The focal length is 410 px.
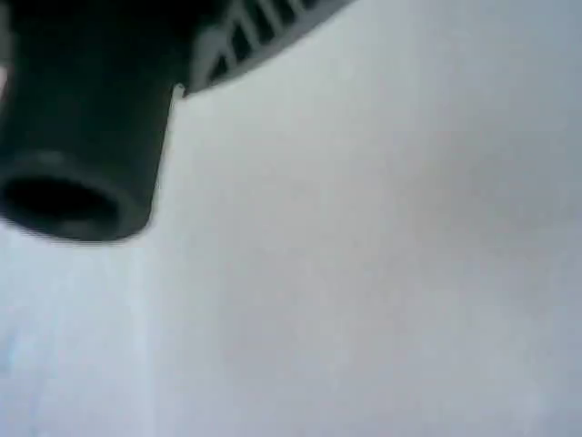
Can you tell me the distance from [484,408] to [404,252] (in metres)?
0.087

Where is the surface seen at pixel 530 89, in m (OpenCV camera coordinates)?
(0.114, -0.064, 0.204)

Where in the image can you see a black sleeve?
(82, 137)

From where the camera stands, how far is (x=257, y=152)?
0.716 feet

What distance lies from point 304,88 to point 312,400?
16.3 cm

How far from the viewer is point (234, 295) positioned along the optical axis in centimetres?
21.9

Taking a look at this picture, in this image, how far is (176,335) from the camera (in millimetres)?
223

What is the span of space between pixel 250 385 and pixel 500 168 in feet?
0.558

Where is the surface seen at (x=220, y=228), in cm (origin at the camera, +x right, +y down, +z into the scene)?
(-4.3, 0.5, 22.0)

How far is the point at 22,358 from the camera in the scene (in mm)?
232

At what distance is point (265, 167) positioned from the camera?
21.8 centimetres

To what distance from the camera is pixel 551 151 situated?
203mm

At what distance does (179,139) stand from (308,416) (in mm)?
162

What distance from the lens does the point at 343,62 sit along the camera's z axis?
214mm

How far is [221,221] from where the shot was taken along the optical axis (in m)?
0.220
